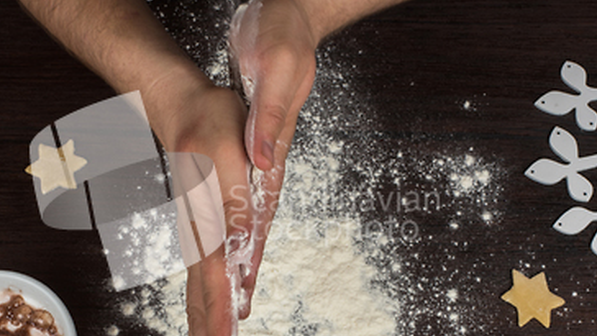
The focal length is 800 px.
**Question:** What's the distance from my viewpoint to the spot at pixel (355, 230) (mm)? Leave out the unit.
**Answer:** 637

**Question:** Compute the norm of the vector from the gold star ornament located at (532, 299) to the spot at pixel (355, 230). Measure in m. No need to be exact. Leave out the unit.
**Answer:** 0.15

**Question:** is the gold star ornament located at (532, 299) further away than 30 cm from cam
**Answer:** yes

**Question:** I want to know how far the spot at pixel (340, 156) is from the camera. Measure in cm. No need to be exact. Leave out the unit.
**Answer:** 66

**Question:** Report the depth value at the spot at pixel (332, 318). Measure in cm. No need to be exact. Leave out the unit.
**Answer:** 61

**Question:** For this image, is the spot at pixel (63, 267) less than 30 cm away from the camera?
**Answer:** no

